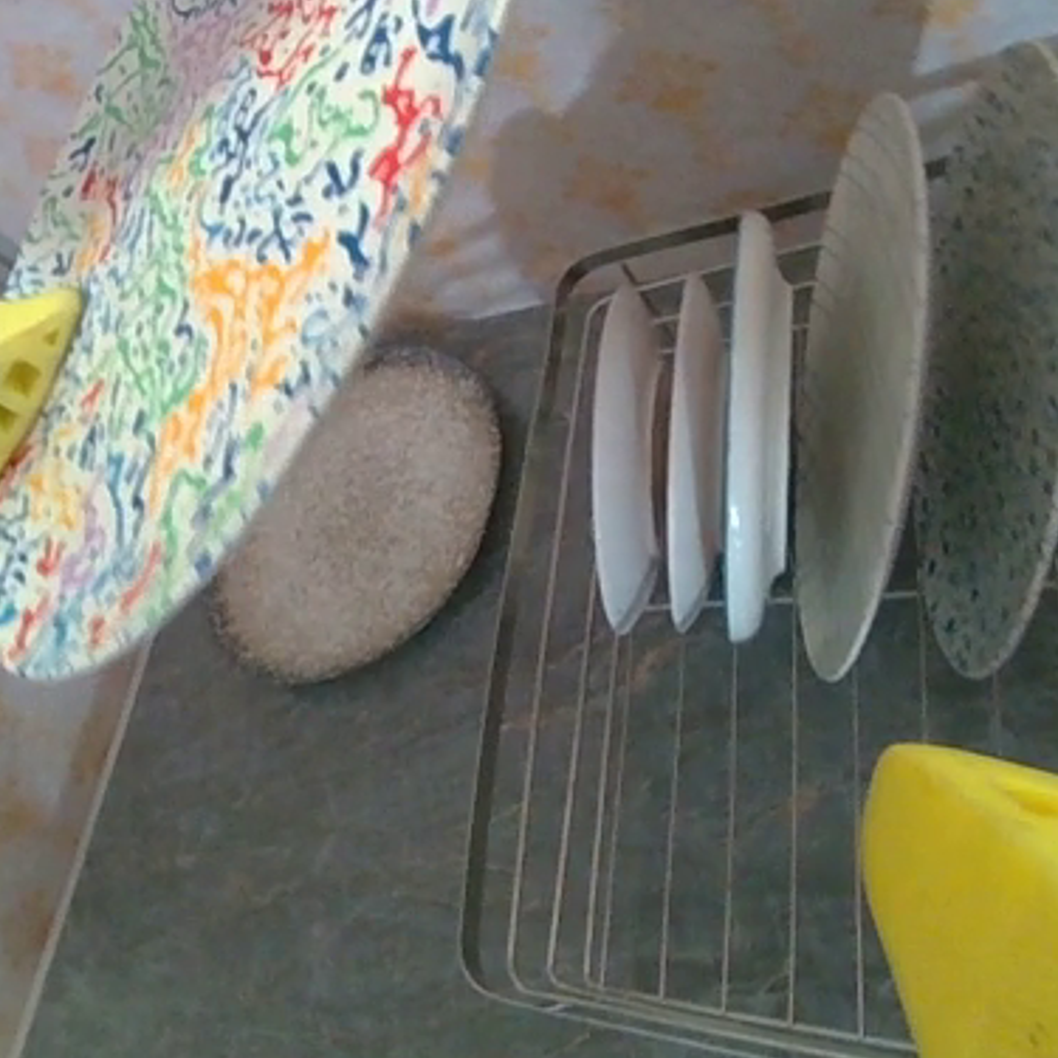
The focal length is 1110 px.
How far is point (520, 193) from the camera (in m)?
0.73
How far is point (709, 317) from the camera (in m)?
0.52
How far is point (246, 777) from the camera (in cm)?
77.1
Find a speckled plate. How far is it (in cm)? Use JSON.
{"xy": [365, 517], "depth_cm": 81.1}
